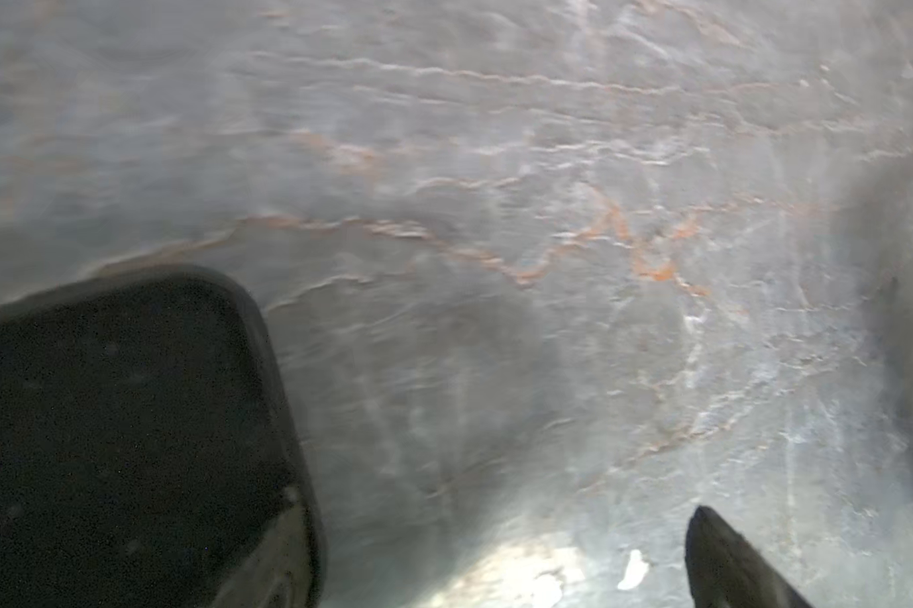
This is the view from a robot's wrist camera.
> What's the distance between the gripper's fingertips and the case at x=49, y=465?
8.1 centimeters
